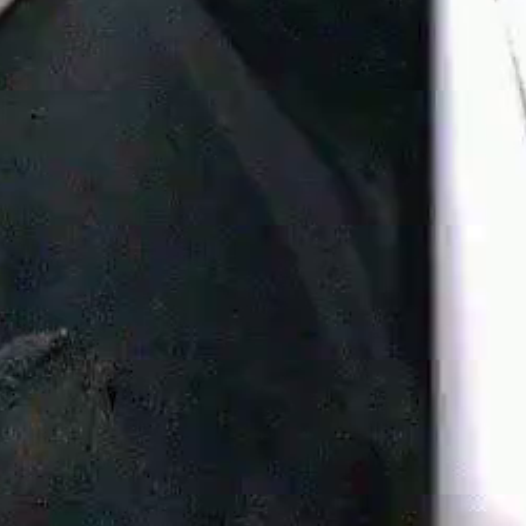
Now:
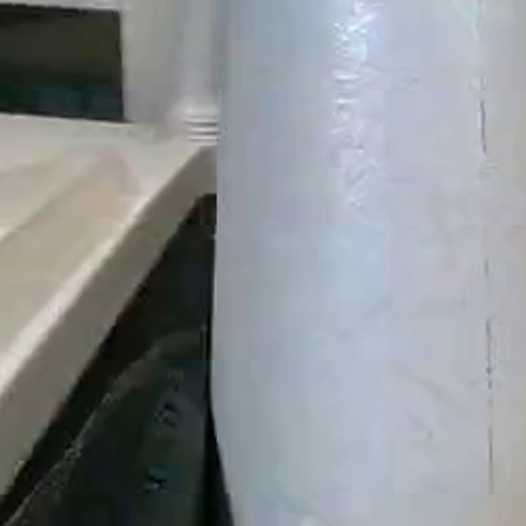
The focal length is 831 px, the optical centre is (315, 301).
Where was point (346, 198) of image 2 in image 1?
moved
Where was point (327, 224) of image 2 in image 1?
moved
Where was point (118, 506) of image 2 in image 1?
on the gripper
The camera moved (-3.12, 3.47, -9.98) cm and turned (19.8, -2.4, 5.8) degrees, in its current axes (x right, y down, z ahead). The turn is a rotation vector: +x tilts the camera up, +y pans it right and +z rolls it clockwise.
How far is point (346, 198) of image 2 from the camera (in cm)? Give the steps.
Match in image 1: it moved, so can't triangulate
Estimated depth ≈ 8.3 cm
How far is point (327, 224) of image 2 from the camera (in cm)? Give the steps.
Match in image 1: it moved, so can't triangulate
Estimated depth ≈ 8.3 cm
